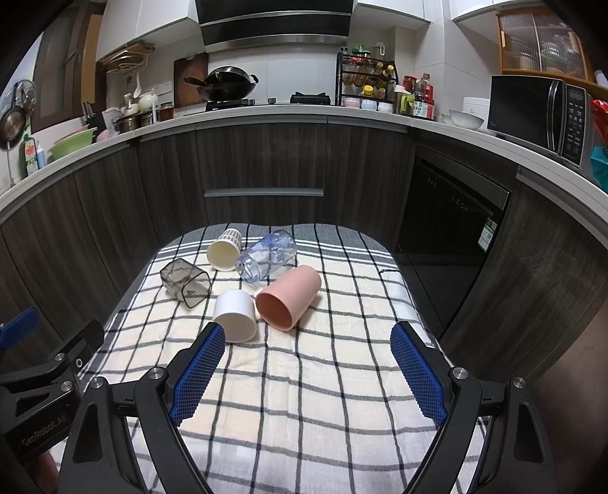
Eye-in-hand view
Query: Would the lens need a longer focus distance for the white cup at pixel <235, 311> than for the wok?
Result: no
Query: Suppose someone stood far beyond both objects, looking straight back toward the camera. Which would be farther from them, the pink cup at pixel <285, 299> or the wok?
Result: the pink cup
